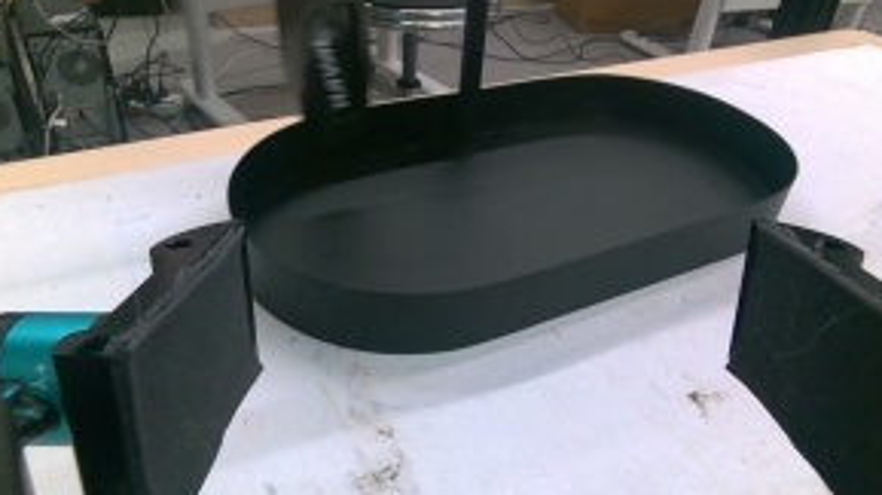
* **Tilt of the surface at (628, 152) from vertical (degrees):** 87
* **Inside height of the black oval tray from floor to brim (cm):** 2.9
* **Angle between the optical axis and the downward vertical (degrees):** 56
